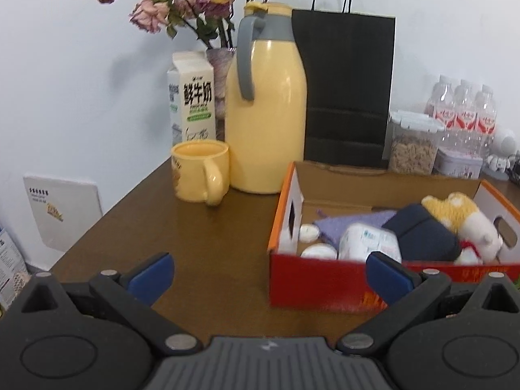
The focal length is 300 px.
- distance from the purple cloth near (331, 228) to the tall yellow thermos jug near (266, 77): 0.24 m.
